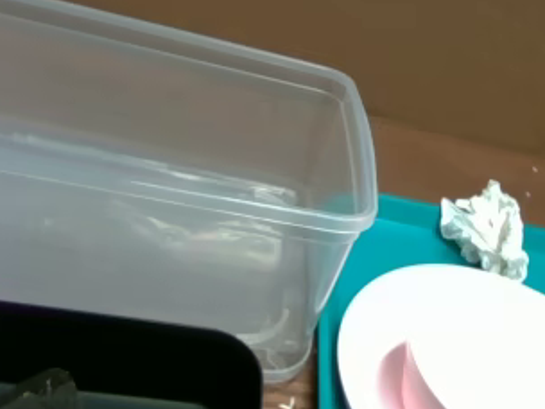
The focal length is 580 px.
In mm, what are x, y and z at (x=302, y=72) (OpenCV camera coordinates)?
(21, -88, 389)

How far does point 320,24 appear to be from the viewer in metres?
0.573

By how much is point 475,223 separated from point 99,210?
0.876 ft

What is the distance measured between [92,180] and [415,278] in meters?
0.204

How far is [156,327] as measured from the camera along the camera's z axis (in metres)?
0.262

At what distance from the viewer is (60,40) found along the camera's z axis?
392 mm

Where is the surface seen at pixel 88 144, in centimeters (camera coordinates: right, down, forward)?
(-12.6, -4.2, 43.2)

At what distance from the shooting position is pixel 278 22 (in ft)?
1.897

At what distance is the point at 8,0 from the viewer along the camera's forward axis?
38.0 centimetres

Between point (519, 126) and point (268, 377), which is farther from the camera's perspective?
point (519, 126)

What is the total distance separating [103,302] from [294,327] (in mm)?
88

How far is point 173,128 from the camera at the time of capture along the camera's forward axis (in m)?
0.421

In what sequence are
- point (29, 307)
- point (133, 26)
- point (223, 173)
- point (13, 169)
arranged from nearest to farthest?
point (13, 169)
point (29, 307)
point (133, 26)
point (223, 173)

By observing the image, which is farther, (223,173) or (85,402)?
(223,173)

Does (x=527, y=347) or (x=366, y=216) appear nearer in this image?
(x=366, y=216)

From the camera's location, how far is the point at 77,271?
267 mm

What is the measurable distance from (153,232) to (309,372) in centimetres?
11.9

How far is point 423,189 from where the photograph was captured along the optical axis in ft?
1.661

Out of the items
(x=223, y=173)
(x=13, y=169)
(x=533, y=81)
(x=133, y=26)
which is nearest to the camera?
(x=13, y=169)

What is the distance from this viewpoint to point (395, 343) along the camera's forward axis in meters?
0.319

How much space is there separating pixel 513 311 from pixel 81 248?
0.254 metres

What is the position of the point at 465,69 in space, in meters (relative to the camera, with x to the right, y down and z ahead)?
(0.200, -0.141, 0.582)

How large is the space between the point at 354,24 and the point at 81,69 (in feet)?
0.913
